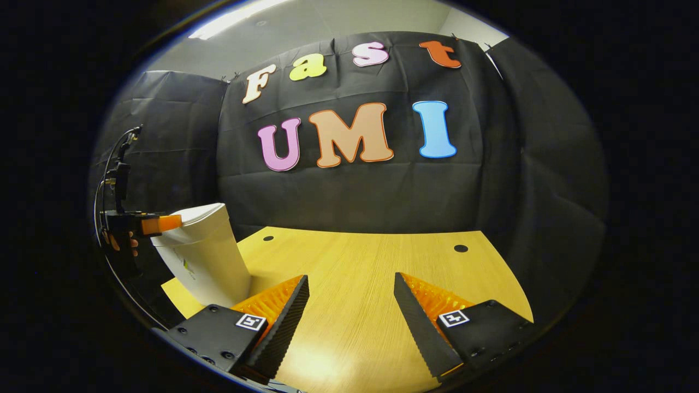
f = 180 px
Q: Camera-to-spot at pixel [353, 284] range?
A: 46.9cm.
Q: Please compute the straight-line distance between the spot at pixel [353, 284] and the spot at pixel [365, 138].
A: 66.0cm or so.
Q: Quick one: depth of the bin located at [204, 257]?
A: The depth is 28.7cm.
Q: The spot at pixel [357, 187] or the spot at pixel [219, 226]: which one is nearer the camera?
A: Closer: the spot at pixel [219, 226]
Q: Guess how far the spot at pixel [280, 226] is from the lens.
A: Maybe 104.4cm.
